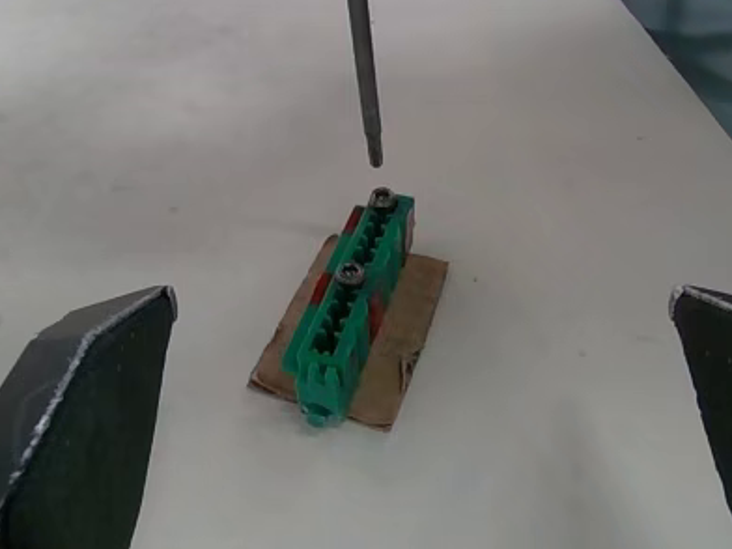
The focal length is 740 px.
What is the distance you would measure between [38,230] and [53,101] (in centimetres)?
5.1

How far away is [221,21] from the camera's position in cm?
22.8

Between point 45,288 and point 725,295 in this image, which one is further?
point 45,288

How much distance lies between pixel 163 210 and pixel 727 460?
0.128 m

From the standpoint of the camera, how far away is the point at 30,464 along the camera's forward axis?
0.200 ft

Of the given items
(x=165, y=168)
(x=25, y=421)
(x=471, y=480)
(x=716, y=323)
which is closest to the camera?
(x=25, y=421)

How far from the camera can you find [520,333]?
0.475 ft

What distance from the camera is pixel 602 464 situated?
0.410 feet

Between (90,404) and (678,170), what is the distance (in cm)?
15.0

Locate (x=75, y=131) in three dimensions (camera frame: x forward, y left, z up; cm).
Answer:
(19.2, 7.6, 3.7)

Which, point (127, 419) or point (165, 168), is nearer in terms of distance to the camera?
point (127, 419)

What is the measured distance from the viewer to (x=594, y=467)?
0.125 metres

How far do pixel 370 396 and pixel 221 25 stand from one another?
142mm

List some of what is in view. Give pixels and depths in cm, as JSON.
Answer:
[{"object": "small green block", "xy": [355, 312], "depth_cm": 13.1}]

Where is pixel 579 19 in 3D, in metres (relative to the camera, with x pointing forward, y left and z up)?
(0.226, -0.066, 0.079)

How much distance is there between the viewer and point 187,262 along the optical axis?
16.0cm

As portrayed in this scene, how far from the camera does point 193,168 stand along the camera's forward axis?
0.180 metres

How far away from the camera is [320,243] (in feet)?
0.533
